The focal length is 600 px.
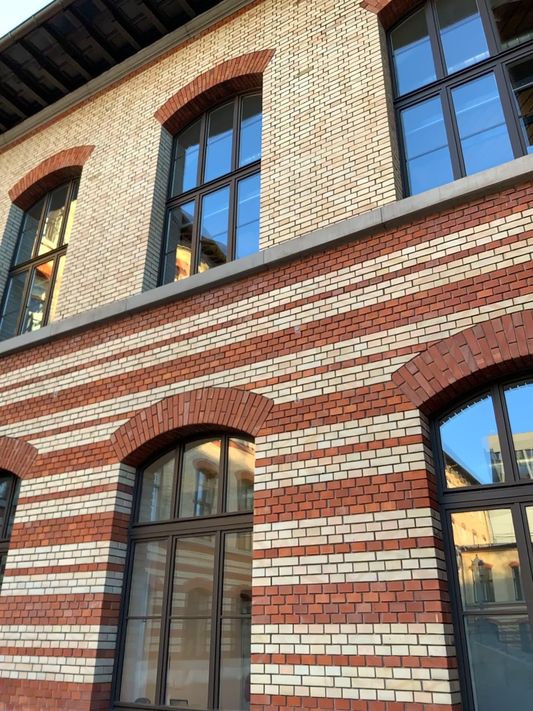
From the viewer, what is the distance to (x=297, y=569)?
4.79m

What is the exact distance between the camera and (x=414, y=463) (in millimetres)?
4617

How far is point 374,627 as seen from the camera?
4.25m

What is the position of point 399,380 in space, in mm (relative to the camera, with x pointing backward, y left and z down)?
(-4918, -1111, 268)

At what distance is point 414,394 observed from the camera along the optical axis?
484 centimetres

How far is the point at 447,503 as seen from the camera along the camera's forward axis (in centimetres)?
460

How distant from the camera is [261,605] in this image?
4891mm

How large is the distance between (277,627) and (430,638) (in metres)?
1.24

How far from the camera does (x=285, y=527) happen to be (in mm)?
4977

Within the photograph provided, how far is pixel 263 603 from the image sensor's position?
16.0 ft

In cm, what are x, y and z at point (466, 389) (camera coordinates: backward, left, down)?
(-478, -162, 33)

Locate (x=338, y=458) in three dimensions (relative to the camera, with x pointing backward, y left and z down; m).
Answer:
(-4.94, -0.61, 0.91)

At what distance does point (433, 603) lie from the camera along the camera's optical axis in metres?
4.16

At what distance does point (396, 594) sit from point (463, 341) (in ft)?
6.60
